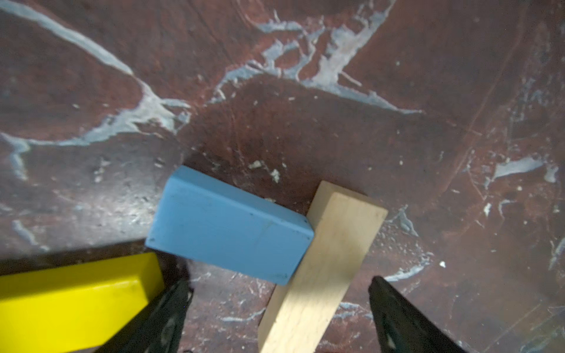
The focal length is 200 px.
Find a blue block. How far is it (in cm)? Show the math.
Pixel: (218, 226)
Edge pixels: (159, 204), (303, 255)
Span in the image = √((303 − 159)² + (255 − 204)²) = 153 px
True span ≈ 6.0 cm
Distance from the camera = focal length × true span / span in the image = 200 × 6.0 / 153 = 7.8 cm
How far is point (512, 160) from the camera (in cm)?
11.1
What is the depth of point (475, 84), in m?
0.093
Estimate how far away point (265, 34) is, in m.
0.073
